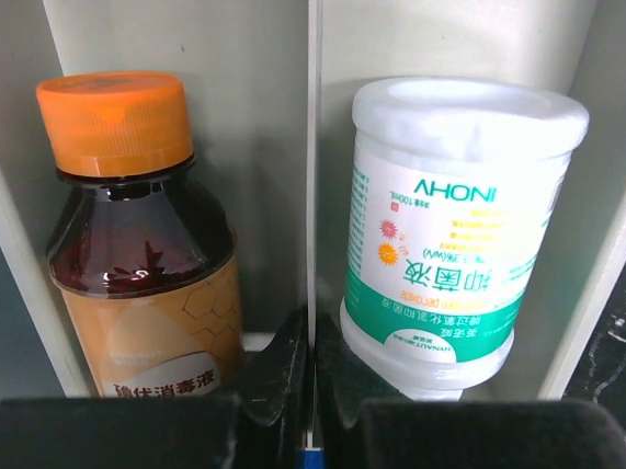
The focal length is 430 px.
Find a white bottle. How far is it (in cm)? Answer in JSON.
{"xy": [457, 230], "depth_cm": 10.8}
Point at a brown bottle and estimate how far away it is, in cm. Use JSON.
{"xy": [140, 264], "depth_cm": 11.3}
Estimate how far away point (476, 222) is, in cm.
10.6
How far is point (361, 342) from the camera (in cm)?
14.3
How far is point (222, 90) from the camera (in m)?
0.15
